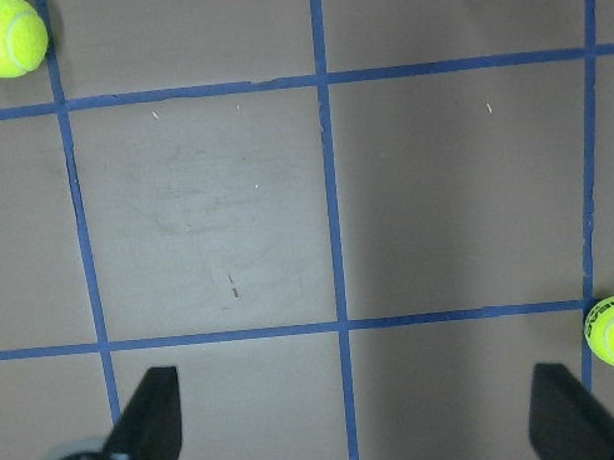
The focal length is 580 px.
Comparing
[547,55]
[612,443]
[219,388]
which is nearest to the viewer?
[612,443]

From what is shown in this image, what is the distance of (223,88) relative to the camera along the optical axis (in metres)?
0.531

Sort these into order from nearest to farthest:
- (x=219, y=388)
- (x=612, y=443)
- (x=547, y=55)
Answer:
1. (x=612, y=443)
2. (x=547, y=55)
3. (x=219, y=388)

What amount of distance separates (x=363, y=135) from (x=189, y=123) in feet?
0.527

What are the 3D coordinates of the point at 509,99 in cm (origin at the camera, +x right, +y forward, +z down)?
(18.5, 53.1, -11.9)

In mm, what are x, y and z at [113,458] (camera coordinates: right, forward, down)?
(-35, 104, 41)

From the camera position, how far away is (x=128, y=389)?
1.882 feet

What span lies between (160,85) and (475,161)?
298mm

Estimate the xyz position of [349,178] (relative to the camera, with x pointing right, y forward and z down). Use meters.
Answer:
(0.040, 0.542, -0.048)

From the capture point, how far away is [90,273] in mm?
557

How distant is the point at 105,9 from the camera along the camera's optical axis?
1.704 ft

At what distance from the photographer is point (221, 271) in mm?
557

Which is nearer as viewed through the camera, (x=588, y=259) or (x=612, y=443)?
(x=612, y=443)

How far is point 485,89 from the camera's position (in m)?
0.530

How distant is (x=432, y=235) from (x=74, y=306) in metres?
0.351

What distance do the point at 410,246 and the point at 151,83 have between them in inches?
11.17

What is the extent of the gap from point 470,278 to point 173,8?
0.370 m

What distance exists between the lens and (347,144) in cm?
53.8

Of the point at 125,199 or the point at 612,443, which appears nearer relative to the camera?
the point at 612,443

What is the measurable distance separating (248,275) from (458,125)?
0.792 feet

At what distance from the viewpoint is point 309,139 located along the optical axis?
538 millimetres

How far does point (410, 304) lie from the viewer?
1.834 feet

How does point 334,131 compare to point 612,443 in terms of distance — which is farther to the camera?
point 334,131
